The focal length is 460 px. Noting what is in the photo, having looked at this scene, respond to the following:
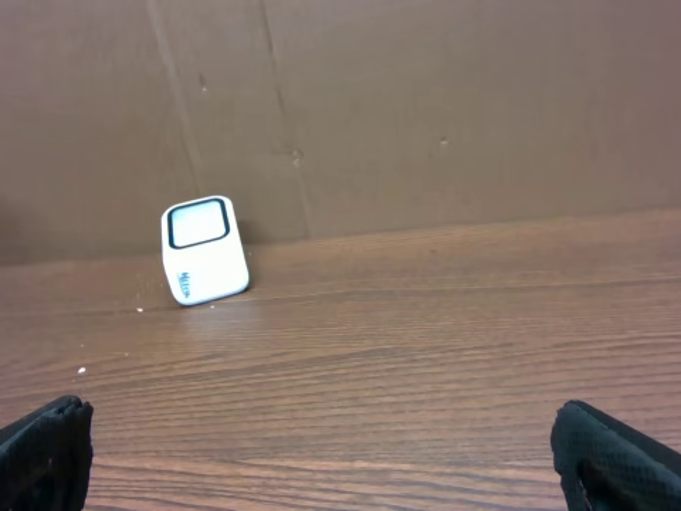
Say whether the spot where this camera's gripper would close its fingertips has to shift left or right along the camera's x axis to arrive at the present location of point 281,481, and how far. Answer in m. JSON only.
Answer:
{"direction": "left", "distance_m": 0.037}

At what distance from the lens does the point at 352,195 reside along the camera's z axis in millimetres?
628

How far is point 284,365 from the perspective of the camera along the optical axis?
0.411 meters

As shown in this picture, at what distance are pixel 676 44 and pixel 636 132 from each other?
0.095 meters

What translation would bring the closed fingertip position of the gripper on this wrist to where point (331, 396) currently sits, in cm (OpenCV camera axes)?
(-0.6, 7.8, 27.2)

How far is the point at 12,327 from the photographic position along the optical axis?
21.88 inches

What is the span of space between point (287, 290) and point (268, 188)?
0.581ft

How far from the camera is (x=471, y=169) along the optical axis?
23.14 inches

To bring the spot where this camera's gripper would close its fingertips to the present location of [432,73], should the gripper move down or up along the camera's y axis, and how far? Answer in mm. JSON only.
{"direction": "up", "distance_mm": 250}

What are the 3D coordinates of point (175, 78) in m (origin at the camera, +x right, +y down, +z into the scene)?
(-0.214, -0.229, 0.589)

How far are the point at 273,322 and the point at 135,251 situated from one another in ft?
1.201

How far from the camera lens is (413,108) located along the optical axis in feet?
1.851

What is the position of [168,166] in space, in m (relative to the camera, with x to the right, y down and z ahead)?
(-0.245, -0.126, 0.649)

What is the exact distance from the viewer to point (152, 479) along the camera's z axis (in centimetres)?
31.9

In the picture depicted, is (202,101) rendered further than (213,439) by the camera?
Yes

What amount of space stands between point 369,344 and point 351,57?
342 millimetres

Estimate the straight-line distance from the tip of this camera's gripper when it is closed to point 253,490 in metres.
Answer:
0.242

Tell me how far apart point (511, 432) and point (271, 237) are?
450 mm

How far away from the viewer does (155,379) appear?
42.0cm

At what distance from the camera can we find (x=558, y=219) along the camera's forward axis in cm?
59.0

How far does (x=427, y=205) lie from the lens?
2.029 feet

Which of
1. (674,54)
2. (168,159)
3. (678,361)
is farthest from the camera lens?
(168,159)

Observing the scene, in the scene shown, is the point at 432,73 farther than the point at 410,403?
Yes

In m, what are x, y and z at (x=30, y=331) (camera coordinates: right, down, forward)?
(-0.371, 0.091, 0.540)

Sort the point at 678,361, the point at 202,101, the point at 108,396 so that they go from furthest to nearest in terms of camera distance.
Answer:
the point at 202,101, the point at 108,396, the point at 678,361

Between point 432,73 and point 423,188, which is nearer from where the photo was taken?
point 432,73

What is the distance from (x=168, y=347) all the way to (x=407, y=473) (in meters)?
0.283
